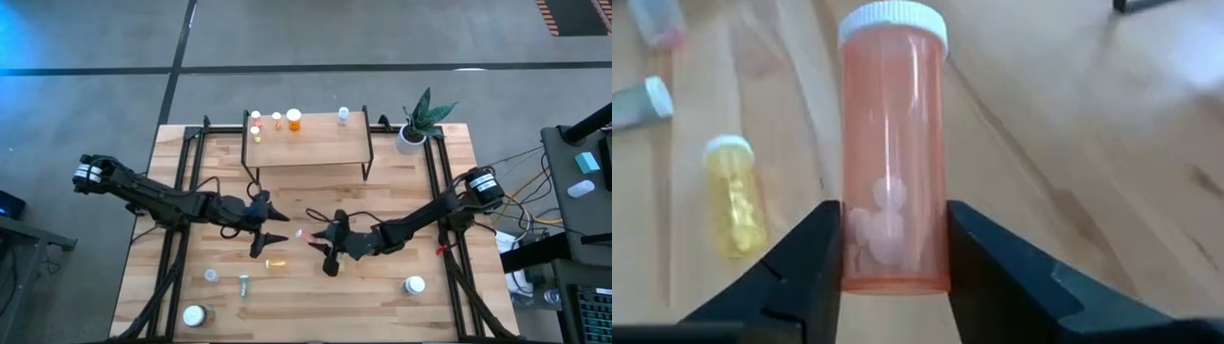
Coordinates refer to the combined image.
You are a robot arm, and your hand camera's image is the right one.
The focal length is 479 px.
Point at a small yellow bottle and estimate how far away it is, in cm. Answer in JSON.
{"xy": [732, 191], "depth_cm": 25.0}
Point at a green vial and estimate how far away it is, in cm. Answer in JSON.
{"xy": [615, 112], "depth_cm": 30.0}
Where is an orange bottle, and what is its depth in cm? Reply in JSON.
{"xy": [894, 149], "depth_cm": 9.4}
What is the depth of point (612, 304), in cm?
21.9
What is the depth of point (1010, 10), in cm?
35.2
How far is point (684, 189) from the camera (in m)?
0.265
